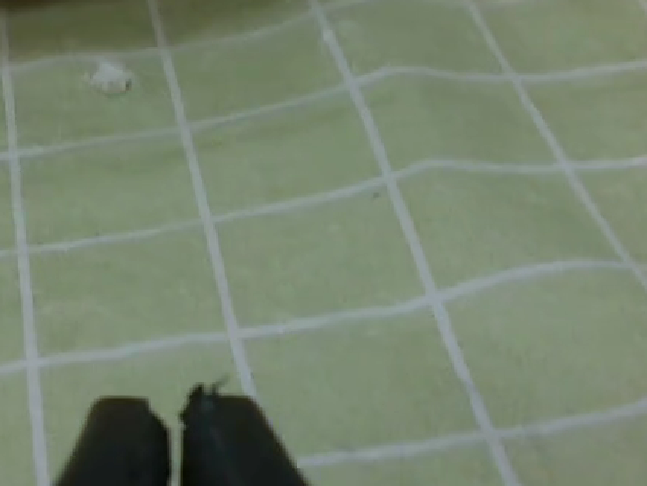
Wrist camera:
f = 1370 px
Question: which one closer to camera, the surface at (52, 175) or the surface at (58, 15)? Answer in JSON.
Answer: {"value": "surface at (52, 175)"}

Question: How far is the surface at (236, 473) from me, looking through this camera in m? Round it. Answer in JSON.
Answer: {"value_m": 0.10}

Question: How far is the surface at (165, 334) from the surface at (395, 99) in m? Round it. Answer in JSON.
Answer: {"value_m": 0.10}

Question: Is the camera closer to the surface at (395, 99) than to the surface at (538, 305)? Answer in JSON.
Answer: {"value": false}

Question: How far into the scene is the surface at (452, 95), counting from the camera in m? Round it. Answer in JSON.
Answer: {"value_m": 0.38}

